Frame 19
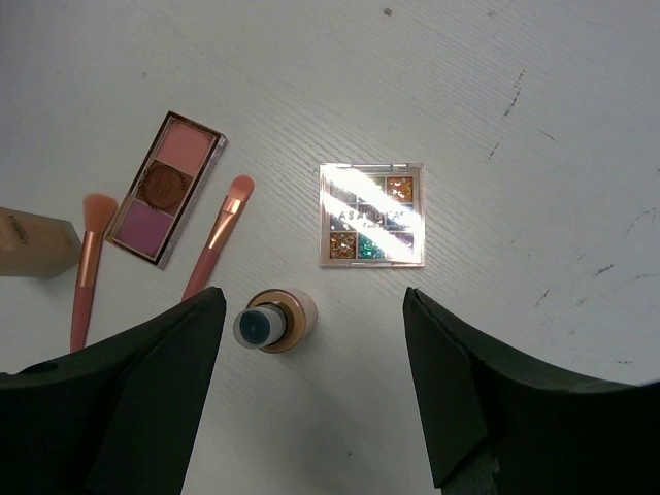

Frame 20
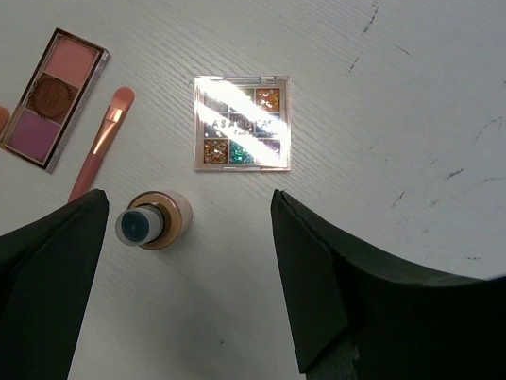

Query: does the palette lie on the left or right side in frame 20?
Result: Left
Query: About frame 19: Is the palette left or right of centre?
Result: Left
